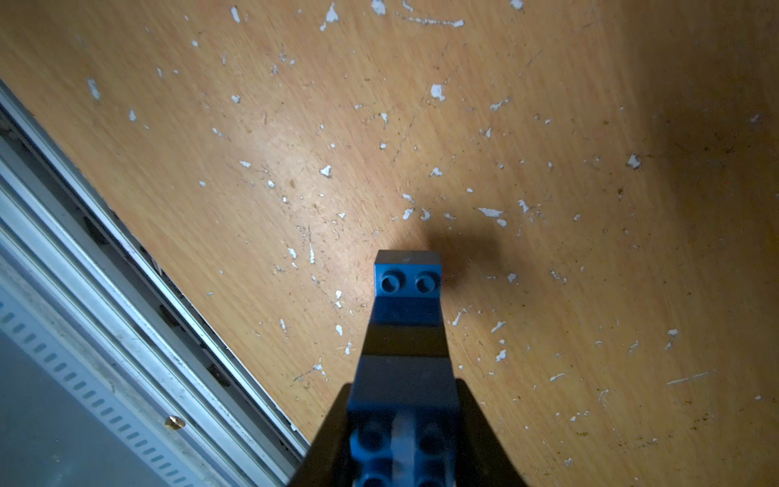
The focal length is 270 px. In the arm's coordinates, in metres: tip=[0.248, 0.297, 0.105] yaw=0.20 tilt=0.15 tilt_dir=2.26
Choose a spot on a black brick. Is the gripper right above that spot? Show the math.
Black brick: at (405, 379)
Where the gripper would land: (396, 397)
Error right in the picture ~ 0.003 m
Error up in the picture ~ 0.015 m
Picture right, in the arm's axes = (cos(yaw), sin(yaw)) = (cos(0.20), sin(0.20)) = (0.980, 0.199)
Picture up, in the arm's axes = (-sin(yaw), cos(yaw)) = (-0.199, 0.980)
Move = error right * picture right + error up * picture up = 0.003 * (0.980, 0.199) + 0.015 * (-0.199, 0.980) = (0.000, 0.015) m
Target = tip + move = (0.248, 0.297) + (0.000, 0.015) = (0.248, 0.312) m
Length of the move = sqrt(0.000**2 + 0.015**2) = 0.015 m
Lined up (within 0.02 m)? 0.015 < 0.02, so yes
